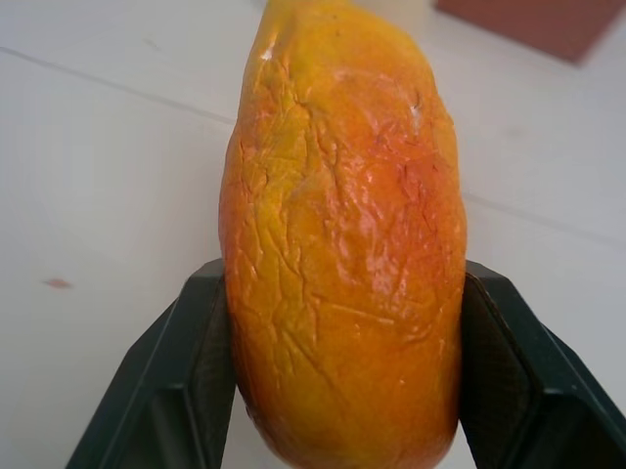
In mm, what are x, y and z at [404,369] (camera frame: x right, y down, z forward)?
(16, 22, 62)

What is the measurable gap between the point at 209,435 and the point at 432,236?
0.049 metres

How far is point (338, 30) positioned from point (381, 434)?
0.243 ft

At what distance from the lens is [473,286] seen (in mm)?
71

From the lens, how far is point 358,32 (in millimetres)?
77

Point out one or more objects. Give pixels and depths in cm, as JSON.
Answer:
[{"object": "fruit", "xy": [342, 244], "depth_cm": 6.1}]

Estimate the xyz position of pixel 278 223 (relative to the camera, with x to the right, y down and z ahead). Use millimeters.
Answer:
(-5, -2, 64)

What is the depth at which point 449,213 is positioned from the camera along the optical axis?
0.069 m

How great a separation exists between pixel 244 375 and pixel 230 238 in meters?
0.024

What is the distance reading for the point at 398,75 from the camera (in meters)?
0.075

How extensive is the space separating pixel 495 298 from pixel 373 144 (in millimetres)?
34

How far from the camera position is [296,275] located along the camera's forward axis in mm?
62

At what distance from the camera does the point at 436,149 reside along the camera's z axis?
0.073 metres

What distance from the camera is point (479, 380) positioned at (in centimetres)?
6.7

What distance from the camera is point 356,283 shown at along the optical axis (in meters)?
0.061
